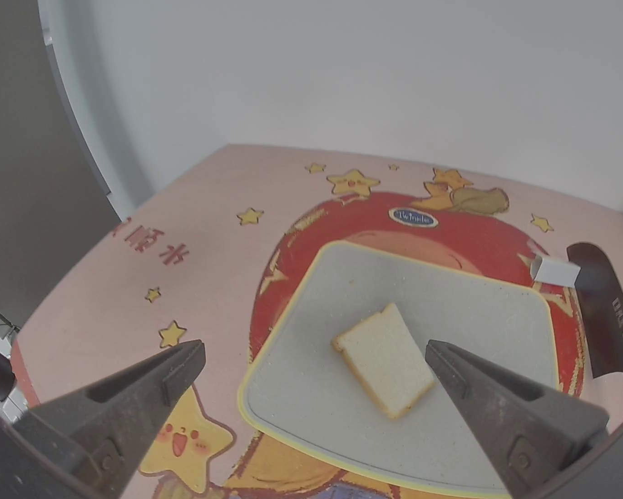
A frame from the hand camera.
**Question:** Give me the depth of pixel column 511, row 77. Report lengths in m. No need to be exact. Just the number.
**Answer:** 0.24

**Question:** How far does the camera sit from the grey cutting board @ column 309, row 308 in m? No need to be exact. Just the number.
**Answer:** 0.22

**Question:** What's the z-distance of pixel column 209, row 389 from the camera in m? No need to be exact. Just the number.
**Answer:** 0.17

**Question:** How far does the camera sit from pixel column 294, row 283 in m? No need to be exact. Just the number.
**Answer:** 0.24

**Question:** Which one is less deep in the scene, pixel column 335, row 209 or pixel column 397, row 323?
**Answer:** pixel column 397, row 323

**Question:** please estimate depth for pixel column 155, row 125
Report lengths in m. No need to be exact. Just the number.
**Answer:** 0.56

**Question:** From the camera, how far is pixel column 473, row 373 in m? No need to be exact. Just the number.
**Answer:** 0.07

